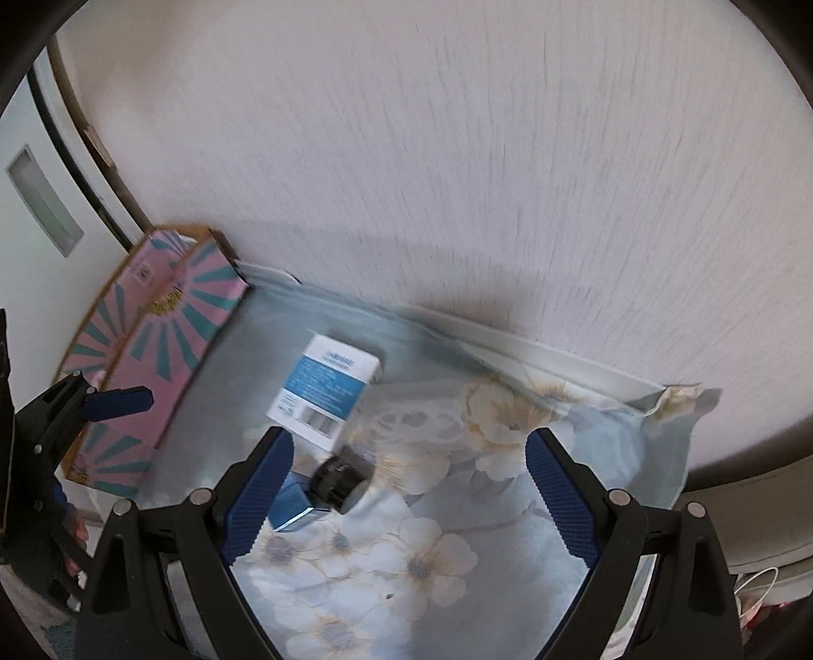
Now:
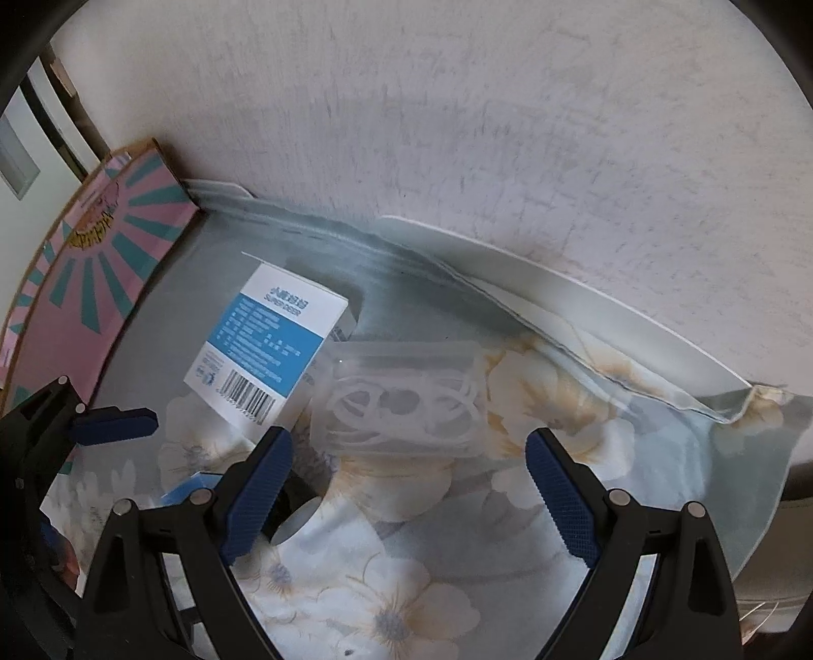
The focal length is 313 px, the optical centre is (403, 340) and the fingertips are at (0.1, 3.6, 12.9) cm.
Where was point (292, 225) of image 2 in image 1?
[330, 304]
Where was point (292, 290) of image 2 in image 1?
[341, 353]
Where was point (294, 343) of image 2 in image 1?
[347, 387]
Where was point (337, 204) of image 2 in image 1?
[364, 293]
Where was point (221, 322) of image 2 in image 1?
[292, 375]
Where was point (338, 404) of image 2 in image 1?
[376, 423]
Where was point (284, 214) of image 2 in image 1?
[325, 296]
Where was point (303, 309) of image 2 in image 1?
[351, 366]
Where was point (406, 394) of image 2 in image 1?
[418, 414]
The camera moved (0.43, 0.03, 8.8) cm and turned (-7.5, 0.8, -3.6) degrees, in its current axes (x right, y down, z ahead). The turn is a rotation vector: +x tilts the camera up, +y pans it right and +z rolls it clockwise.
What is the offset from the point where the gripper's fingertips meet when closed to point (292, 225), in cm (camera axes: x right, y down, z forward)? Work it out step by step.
In image 1: (330, 304)
Lens distortion: too large to triangulate
Estimated depth ~ 17.5 cm
Right of the camera ~ -6.9 cm
Down from the camera ~ -7.1 cm
Offset = (right, down, depth) - fingertips = (-6.9, -7.1, 17.5) - (0.1, 3.6, 12.9) = (-7.0, -10.7, 4.6) cm
Between the fingers? no
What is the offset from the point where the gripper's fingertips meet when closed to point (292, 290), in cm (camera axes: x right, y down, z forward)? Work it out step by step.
In image 1: (341, 353)
Lens distortion: too large to triangulate
Estimated depth ~ 14.7 cm
Right of the camera ~ -5.5 cm
Down from the camera ~ -2.5 cm
Offset = (right, down, depth) - fingertips = (-5.5, -2.5, 14.7) - (0.1, 3.6, 12.9) = (-5.6, -6.1, 1.8) cm
Between the fingers? no
